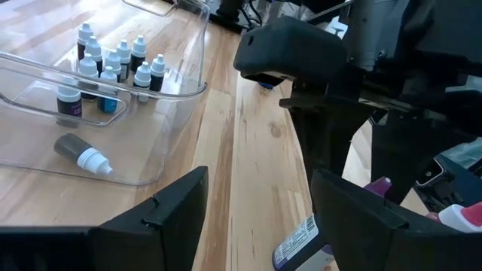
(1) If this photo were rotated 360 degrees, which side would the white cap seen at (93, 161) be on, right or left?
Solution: Left
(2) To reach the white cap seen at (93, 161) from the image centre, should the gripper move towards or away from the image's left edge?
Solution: Towards
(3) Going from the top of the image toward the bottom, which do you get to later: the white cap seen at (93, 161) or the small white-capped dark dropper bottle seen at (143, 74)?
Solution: The white cap
